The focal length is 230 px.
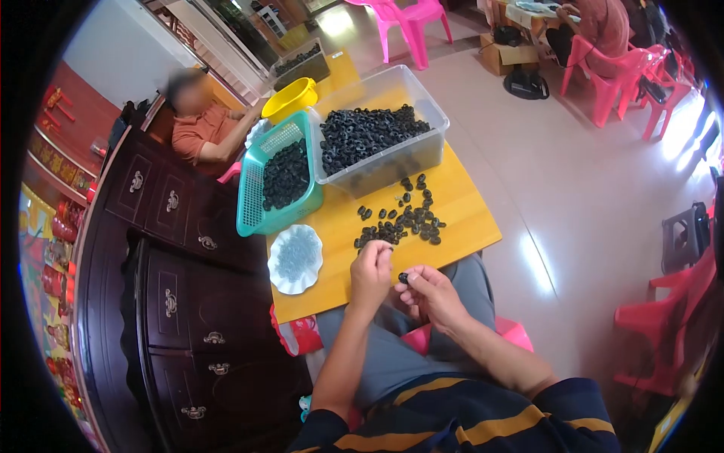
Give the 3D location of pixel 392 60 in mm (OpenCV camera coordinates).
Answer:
(119, -1339, 1513)

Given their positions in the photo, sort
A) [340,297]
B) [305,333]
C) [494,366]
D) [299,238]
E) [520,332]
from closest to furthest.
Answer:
1. [494,366]
2. [520,332]
3. [340,297]
4. [299,238]
5. [305,333]

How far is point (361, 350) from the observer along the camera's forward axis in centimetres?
39.4

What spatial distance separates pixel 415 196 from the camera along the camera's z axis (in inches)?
20.89

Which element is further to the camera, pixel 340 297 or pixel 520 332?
pixel 340 297

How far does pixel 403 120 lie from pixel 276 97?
0.546m

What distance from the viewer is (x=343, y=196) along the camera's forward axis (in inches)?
24.00

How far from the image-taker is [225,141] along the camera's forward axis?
0.819m

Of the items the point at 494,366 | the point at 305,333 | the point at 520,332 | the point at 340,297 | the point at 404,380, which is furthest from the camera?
the point at 305,333

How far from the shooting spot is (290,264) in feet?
1.912

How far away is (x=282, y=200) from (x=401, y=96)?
500mm

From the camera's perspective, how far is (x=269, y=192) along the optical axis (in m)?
0.706

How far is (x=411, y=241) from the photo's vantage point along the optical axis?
0.500 m

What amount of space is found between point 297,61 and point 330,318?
3.740 ft

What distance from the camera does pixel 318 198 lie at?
606 mm

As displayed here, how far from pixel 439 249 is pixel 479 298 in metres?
0.144

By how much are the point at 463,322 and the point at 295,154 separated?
68.7 centimetres

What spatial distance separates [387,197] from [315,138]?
229 mm

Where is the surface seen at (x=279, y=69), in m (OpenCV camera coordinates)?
(-0.516, -0.828, 0.929)

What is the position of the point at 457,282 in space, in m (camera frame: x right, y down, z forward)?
(0.172, 0.119, 0.478)

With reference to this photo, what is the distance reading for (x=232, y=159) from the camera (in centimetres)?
91.4

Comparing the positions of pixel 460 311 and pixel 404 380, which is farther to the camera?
pixel 404 380
